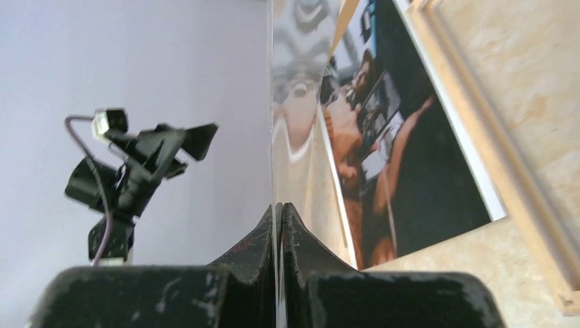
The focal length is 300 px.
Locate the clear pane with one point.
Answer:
[291,102]

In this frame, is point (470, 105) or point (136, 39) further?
point (136, 39)

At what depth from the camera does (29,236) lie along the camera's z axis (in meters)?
0.742

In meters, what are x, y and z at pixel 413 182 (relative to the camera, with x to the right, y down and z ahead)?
(0.154, 0.020, 0.368)

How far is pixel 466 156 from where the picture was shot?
0.965 feet

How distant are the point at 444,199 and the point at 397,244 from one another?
106 millimetres

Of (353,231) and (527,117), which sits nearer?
(527,117)

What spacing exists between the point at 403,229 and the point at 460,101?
6.99 inches

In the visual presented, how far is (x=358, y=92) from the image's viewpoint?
19.34 inches

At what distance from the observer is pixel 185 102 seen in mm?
840

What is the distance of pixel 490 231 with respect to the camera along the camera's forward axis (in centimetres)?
27.3

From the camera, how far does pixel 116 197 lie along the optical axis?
1.578 feet

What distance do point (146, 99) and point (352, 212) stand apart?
0.643 metres

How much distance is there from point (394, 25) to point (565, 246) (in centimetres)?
31.6

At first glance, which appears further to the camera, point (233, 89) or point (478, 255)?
point (233, 89)

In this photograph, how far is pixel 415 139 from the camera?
1.195 feet

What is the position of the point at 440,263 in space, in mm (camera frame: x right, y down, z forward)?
(169, 110, 331)

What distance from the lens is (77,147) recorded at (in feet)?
2.501
